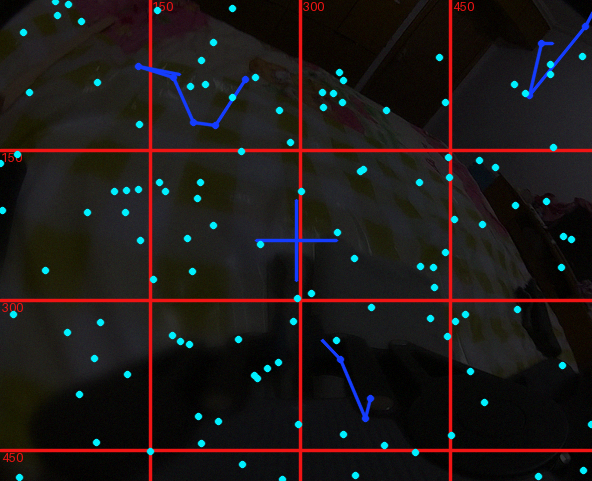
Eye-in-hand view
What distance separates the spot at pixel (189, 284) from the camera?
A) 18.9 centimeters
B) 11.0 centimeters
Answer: A
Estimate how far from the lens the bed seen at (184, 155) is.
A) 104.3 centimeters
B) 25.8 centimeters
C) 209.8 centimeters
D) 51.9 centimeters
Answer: B
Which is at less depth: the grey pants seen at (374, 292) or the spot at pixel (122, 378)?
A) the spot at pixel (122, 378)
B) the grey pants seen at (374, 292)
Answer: A
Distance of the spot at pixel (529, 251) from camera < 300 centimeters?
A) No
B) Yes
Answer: B
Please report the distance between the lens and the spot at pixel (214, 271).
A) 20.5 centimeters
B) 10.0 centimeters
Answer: A
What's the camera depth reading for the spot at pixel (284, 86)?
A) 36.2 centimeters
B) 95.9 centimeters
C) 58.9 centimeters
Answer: C
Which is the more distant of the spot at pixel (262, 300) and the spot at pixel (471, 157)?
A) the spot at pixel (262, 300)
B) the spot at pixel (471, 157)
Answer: B
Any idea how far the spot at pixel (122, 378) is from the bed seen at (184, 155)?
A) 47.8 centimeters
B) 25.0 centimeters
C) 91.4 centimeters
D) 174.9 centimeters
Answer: B
